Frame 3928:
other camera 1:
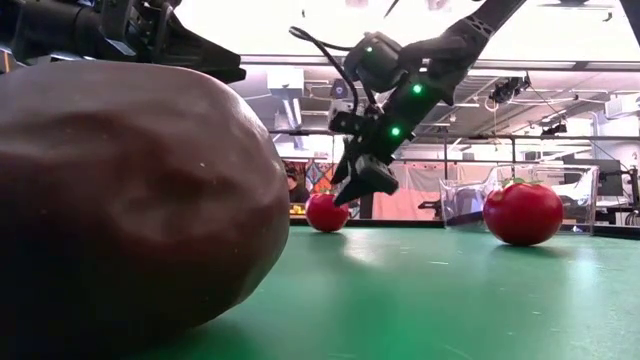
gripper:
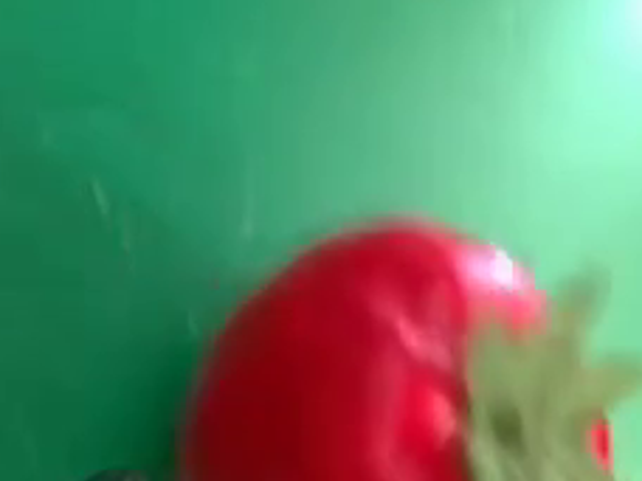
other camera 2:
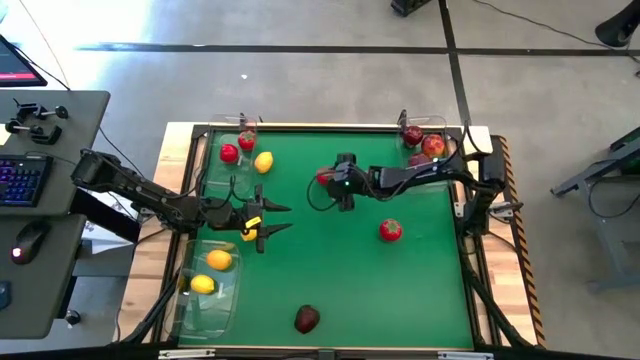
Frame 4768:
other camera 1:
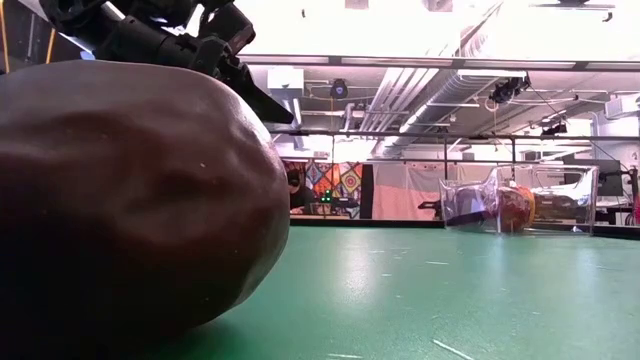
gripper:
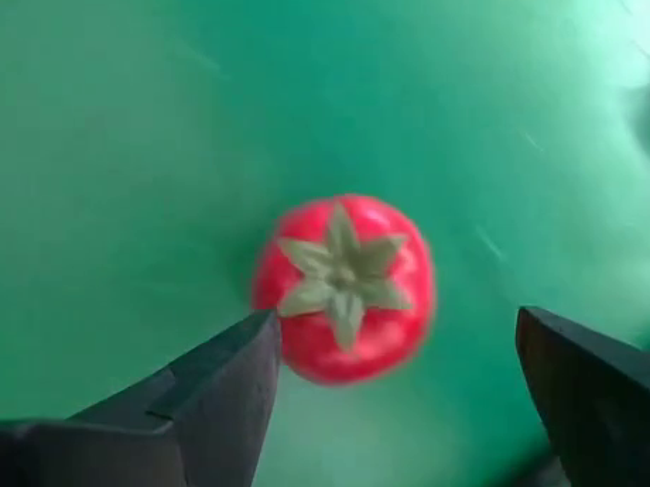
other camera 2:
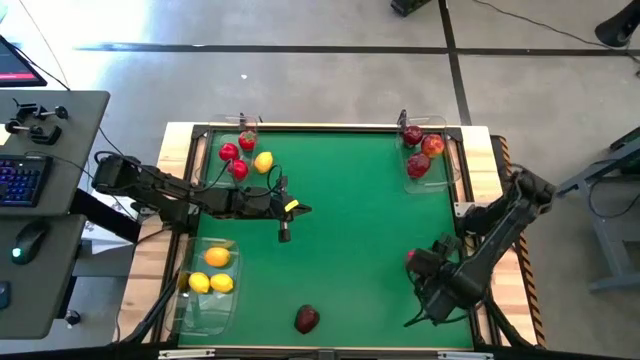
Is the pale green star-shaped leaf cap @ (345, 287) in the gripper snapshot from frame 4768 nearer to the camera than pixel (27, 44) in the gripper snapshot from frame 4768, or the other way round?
The pale green star-shaped leaf cap @ (345, 287) in the gripper snapshot from frame 4768.

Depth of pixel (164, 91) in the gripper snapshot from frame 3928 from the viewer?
18 cm.

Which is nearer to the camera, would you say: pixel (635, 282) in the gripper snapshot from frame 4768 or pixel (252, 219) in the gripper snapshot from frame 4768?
Pixel (252, 219) in the gripper snapshot from frame 4768.

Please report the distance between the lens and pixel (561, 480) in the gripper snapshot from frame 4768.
23 cm.

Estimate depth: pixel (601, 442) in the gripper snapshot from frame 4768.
7 cm.

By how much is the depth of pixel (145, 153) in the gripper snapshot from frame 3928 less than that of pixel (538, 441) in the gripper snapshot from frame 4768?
7 cm.

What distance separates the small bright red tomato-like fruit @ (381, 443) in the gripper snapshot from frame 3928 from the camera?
12 cm.

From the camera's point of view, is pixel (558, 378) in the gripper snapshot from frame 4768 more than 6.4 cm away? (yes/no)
Yes.

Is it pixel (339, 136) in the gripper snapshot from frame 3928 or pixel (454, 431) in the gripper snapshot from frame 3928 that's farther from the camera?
Pixel (339, 136) in the gripper snapshot from frame 3928.

